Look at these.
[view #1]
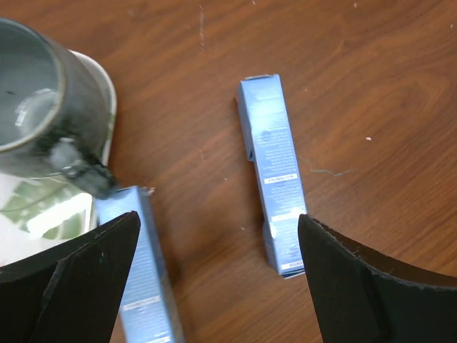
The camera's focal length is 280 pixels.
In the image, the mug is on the left.
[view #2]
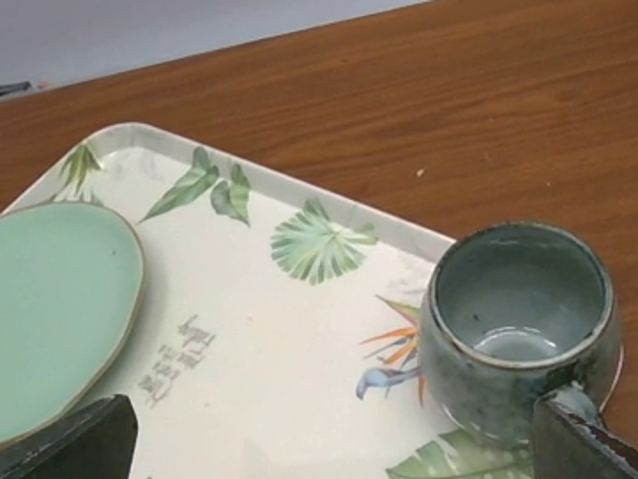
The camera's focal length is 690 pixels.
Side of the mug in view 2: right.
